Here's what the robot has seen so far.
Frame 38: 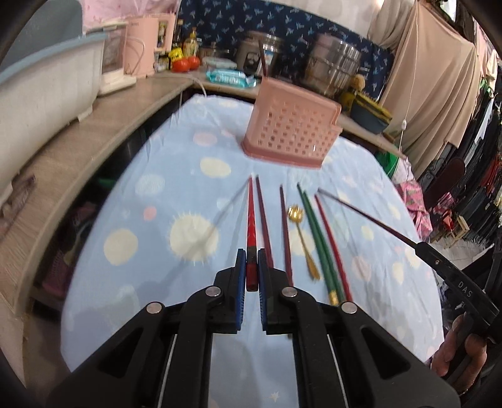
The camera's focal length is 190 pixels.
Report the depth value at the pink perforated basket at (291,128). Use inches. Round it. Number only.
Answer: 13
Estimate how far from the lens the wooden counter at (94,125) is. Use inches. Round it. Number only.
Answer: 10
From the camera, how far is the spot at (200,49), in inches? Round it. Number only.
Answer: 32
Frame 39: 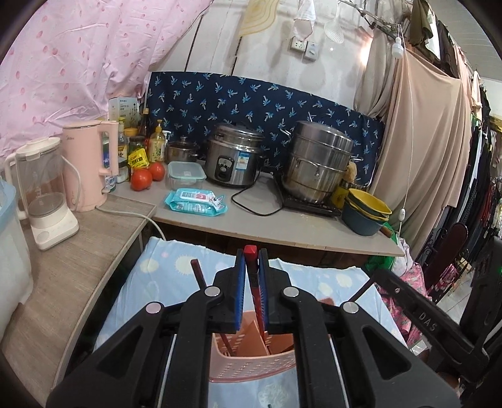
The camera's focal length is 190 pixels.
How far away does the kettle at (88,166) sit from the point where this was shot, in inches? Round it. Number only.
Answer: 14
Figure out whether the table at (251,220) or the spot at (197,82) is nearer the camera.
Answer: table at (251,220)
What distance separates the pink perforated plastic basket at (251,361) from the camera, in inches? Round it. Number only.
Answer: 6
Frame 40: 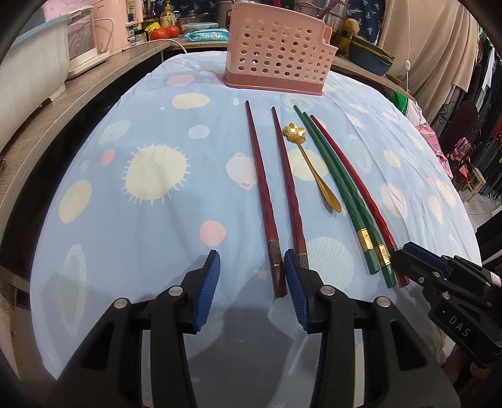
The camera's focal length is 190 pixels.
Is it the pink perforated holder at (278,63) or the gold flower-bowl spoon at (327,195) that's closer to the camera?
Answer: gold flower-bowl spoon
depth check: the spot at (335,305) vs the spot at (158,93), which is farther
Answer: spot at (158,93)
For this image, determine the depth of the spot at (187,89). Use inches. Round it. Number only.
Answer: 10
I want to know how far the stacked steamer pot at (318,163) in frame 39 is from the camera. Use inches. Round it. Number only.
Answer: 28
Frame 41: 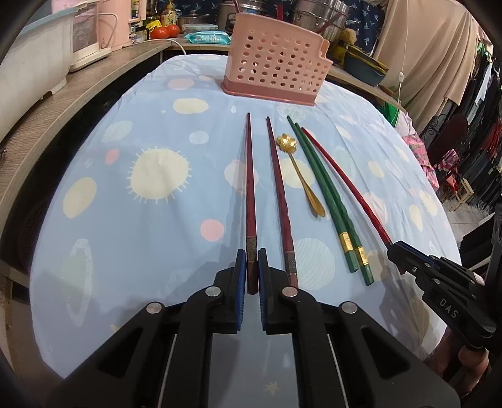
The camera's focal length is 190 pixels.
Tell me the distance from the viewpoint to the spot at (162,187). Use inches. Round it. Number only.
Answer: 6
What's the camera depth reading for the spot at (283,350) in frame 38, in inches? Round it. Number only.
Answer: 6
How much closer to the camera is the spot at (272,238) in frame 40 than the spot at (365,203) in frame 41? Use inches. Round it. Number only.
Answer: 2
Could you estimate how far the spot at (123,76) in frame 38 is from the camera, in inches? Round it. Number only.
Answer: 15
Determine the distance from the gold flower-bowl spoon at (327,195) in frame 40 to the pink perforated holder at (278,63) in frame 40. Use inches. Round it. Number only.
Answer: 9
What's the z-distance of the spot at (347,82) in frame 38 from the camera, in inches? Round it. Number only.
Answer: 30
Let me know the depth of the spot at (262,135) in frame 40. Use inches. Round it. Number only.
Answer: 8
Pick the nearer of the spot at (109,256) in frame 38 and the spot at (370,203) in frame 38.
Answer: spot at (109,256) in frame 38
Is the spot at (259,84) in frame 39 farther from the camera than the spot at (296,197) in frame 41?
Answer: yes
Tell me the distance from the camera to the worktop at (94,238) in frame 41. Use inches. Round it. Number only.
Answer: 5
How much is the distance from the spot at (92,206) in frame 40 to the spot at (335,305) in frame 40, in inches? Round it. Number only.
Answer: 7
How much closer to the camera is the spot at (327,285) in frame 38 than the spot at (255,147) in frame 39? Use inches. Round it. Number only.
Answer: 23
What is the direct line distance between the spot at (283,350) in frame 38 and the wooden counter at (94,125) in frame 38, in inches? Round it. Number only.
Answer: 18
